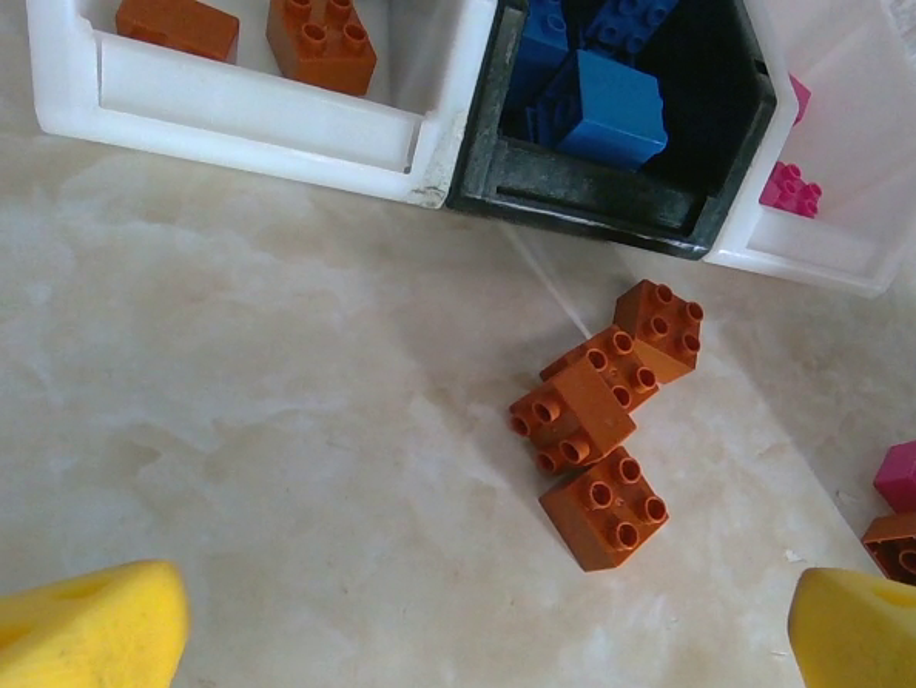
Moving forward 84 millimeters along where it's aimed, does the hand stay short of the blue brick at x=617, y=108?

yes

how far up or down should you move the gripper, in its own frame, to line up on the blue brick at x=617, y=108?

62 millimeters up

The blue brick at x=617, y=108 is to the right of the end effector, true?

yes

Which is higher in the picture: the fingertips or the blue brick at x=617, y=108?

the blue brick at x=617, y=108

